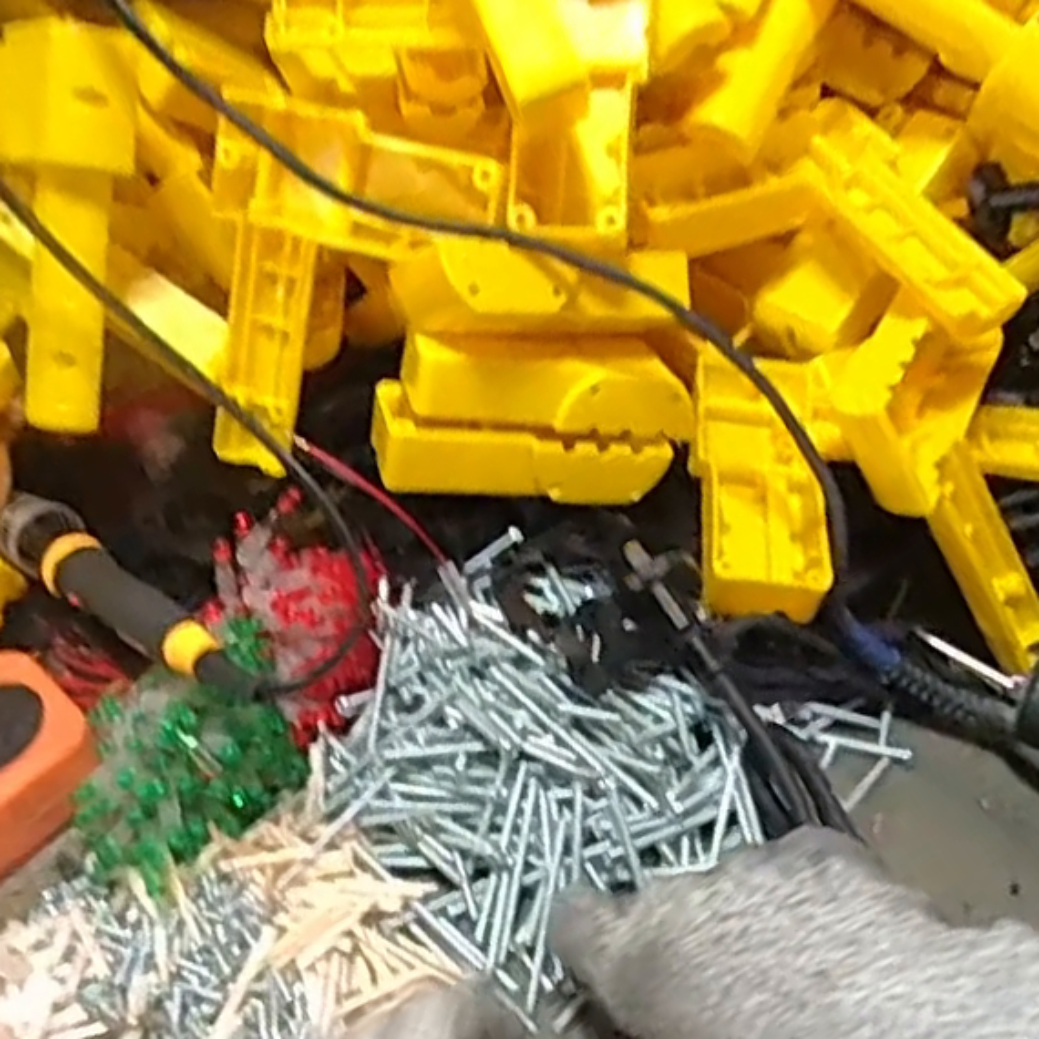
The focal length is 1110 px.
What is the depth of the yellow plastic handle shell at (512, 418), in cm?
44.6
